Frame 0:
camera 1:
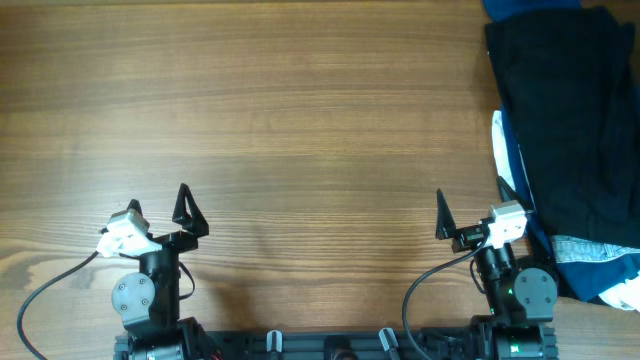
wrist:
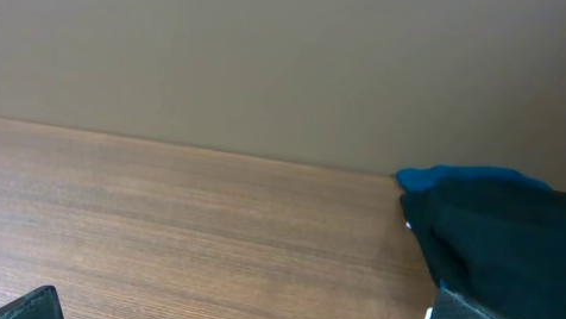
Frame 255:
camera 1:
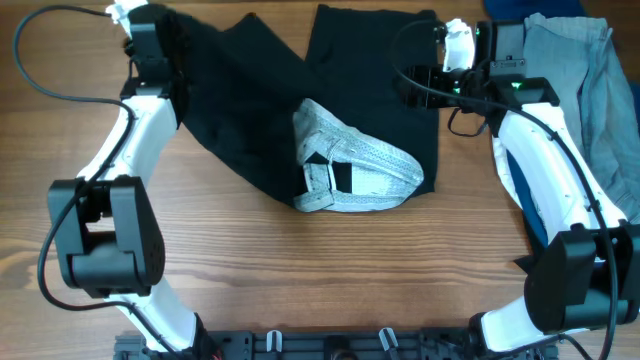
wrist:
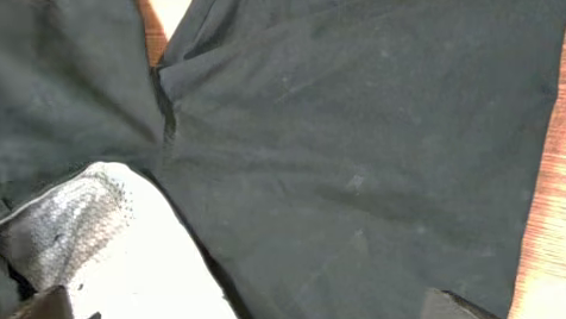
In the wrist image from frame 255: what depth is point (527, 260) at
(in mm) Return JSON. {"result_mm": 230}
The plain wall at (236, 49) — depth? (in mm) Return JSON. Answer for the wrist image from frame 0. {"result_mm": 576}
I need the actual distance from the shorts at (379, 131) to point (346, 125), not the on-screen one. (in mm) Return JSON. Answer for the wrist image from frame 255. {"result_mm": 24}
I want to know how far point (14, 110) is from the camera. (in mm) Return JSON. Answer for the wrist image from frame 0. {"result_mm": 665}
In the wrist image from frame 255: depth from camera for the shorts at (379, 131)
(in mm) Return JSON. {"result_mm": 274}
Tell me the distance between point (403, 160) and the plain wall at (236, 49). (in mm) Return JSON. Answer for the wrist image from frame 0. {"result_mm": 312}
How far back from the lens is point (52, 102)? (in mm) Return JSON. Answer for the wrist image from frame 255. {"result_mm": 379}
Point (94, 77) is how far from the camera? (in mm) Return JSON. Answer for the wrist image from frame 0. {"result_mm": 621}
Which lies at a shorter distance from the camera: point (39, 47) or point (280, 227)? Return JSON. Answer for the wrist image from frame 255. {"result": "point (280, 227)"}
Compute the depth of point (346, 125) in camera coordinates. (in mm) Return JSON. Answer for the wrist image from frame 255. {"result_mm": 283}
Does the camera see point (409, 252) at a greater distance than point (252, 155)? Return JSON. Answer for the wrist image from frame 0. {"result": false}
